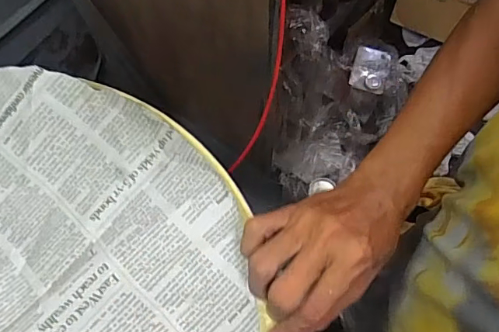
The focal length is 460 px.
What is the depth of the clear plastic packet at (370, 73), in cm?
135.5
